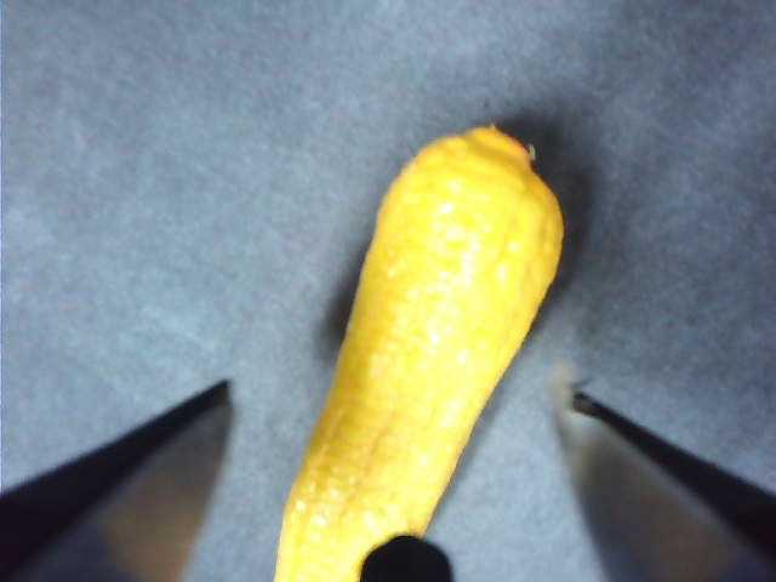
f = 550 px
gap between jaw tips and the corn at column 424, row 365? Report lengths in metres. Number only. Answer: 0.024
